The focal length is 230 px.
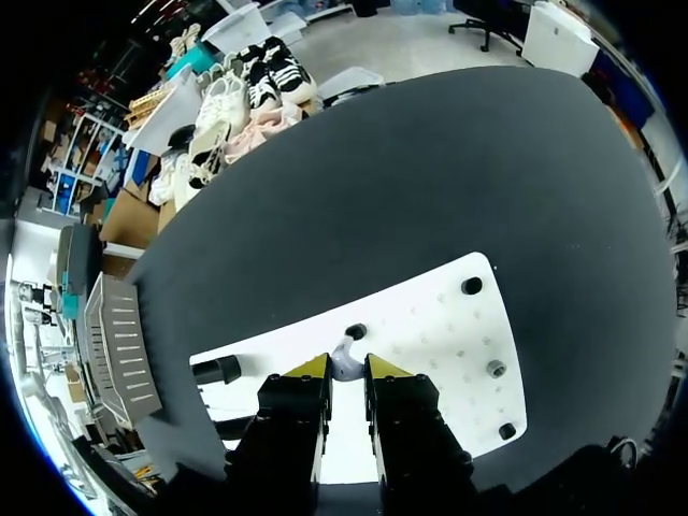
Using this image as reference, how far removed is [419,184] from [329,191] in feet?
0.233

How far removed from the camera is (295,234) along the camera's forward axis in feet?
0.587

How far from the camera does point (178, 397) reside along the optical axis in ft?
0.690

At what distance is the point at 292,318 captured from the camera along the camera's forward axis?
0.171m

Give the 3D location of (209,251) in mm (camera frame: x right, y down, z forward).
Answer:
(-148, -20, 207)

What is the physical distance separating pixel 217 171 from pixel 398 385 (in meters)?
0.667

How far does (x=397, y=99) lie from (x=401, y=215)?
0.409 ft

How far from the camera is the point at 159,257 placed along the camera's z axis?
0.242m

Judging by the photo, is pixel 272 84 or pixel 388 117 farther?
pixel 272 84

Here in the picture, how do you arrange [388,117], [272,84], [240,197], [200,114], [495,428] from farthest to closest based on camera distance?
[200,114]
[272,84]
[240,197]
[388,117]
[495,428]

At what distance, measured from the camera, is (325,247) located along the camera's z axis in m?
0.170

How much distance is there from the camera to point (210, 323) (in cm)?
19.8

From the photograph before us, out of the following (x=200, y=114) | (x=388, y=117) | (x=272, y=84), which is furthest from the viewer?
(x=200, y=114)

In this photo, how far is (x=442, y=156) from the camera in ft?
0.501

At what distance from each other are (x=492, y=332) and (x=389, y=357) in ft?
0.239

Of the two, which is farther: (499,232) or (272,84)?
(272,84)

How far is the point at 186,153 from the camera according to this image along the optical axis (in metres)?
0.548

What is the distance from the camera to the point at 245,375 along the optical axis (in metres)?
0.171

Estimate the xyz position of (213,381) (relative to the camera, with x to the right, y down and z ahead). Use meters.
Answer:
(-0.120, 0.099, 0.158)

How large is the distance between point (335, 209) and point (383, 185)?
41 millimetres

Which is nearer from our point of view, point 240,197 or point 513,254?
point 513,254

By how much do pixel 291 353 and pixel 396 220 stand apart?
125 millimetres

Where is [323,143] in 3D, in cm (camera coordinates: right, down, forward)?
(-2.3, -11.5, 18.3)
